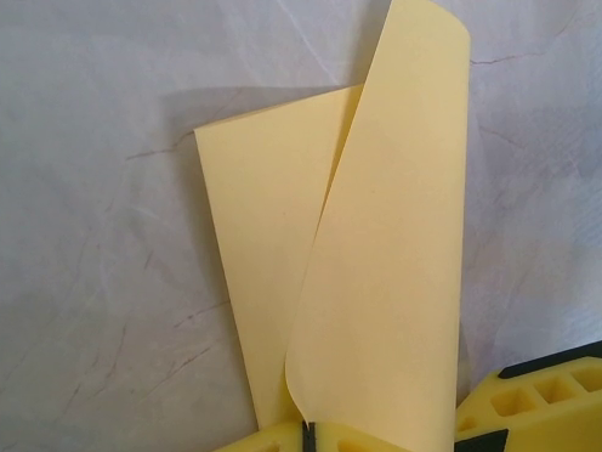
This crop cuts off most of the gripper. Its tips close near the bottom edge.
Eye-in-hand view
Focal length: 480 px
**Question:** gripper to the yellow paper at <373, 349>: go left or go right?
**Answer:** right

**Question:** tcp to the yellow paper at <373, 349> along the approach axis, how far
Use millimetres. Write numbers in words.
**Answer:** twelve millimetres

